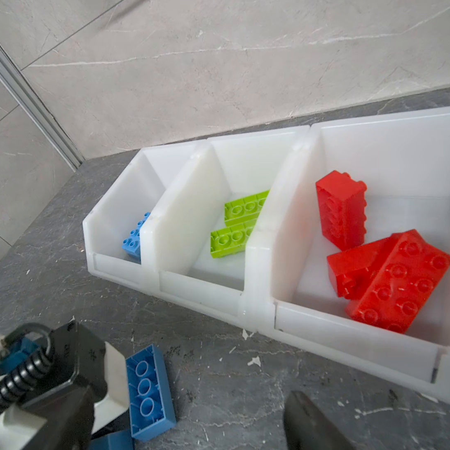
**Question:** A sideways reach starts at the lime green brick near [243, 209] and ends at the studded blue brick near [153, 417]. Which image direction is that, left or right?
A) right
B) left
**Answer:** B

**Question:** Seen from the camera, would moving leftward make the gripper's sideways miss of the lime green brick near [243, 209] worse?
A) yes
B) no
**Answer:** A

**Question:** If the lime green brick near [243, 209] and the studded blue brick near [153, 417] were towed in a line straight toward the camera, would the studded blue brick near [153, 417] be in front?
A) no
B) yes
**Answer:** B

